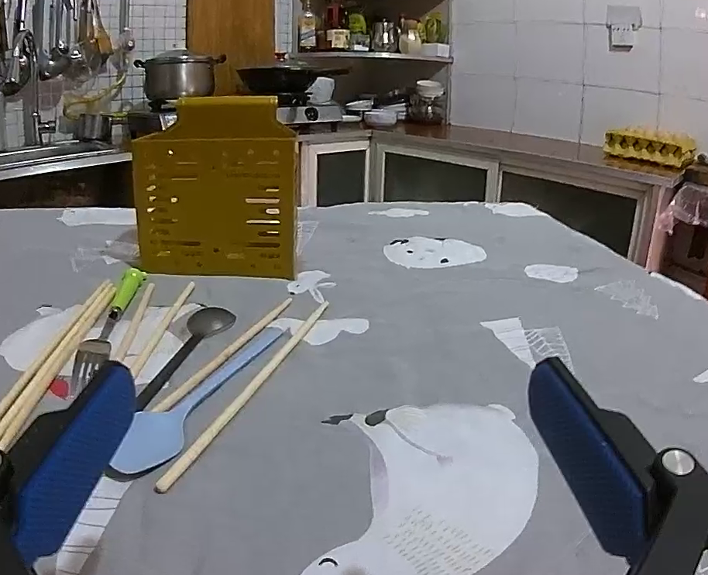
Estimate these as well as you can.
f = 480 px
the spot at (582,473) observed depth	8 cm
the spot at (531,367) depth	31 cm
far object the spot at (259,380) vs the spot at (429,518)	the spot at (259,380)
